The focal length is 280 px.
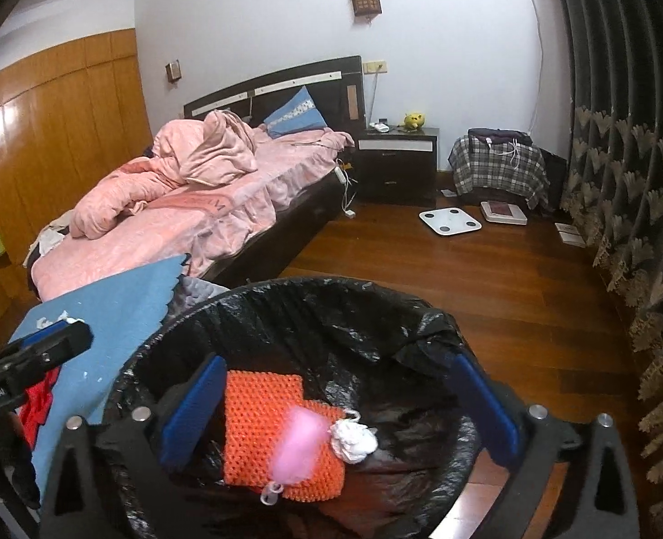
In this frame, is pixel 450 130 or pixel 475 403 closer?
pixel 475 403

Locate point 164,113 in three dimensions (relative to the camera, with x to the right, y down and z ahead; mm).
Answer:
(-2013, -1874, 2526)

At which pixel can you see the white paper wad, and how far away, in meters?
(354,437), 0.250 meters

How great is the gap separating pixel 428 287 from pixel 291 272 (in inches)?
23.79

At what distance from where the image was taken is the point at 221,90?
81.62 inches

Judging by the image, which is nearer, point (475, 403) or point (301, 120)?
point (475, 403)

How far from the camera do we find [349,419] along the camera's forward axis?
281 millimetres

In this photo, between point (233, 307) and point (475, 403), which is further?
point (233, 307)

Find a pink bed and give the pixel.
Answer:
[193,210]

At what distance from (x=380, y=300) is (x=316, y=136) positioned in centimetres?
161.2

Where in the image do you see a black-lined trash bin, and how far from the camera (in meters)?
(293, 296), 0.345 meters

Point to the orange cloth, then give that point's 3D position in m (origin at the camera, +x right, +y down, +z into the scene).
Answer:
(261,414), at (-0.079, 0.162, 0.277)

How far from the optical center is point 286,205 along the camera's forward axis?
48.75 inches

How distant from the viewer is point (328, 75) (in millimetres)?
1680

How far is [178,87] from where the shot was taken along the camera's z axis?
7.376 feet

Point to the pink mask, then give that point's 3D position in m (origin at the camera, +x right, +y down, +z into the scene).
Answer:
[298, 446], at (-0.036, 0.182, 0.245)

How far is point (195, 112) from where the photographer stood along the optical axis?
2.301m

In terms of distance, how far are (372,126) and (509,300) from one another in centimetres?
136.9

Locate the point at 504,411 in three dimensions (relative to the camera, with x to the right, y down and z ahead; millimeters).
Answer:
(52, 43, 64)

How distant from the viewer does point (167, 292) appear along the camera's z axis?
0.385 metres

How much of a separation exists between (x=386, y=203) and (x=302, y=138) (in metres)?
0.684

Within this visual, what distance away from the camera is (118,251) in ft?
2.266
